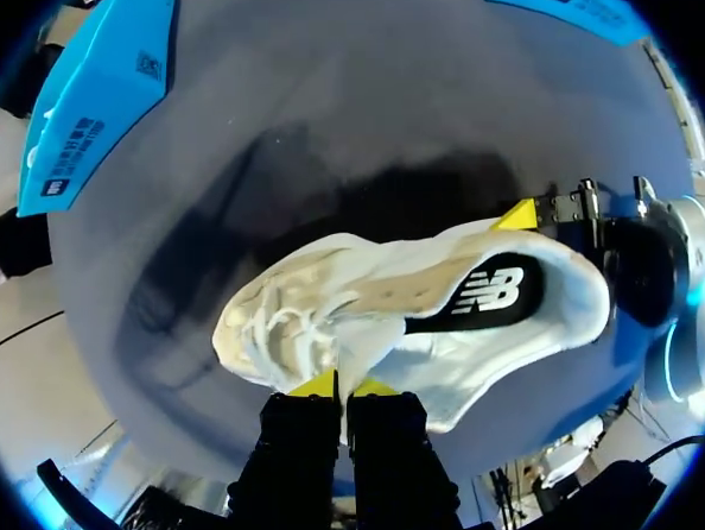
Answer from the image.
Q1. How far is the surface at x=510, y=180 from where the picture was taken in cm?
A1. ~18.2 centimetres.

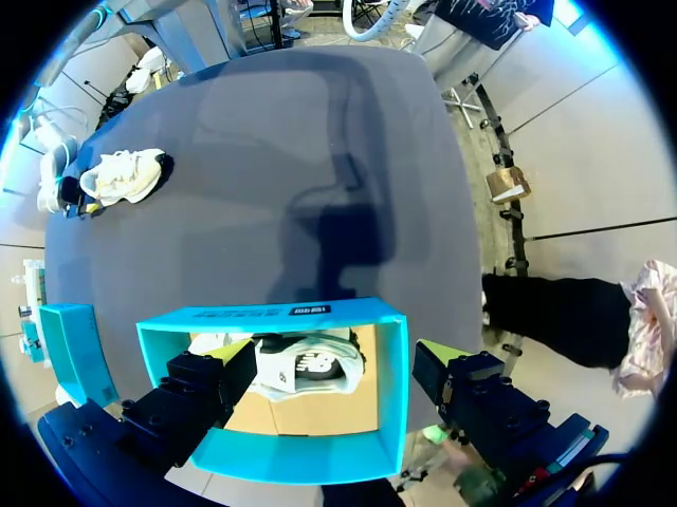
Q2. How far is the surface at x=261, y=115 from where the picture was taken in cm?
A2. ~37.8 centimetres.

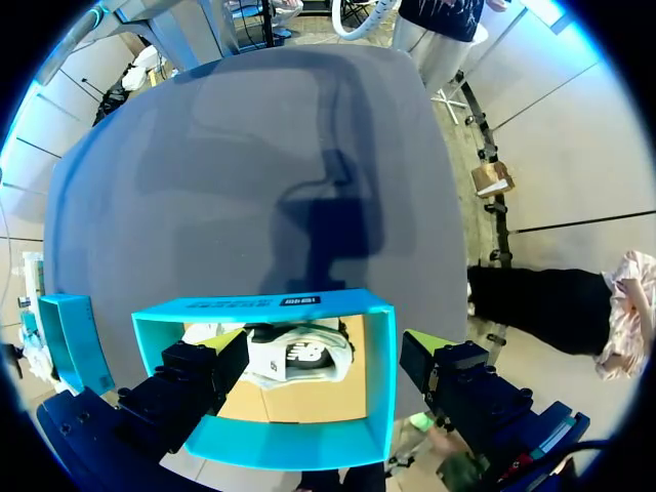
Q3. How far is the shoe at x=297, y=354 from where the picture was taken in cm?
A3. ~31.5 centimetres.

